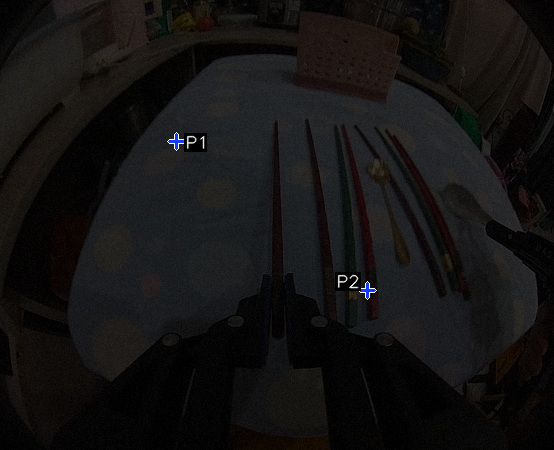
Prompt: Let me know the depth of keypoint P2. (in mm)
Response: about 146 millimeters

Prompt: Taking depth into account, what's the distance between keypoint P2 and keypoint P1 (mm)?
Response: about 251 millimeters

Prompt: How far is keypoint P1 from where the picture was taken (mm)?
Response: about 219 millimeters

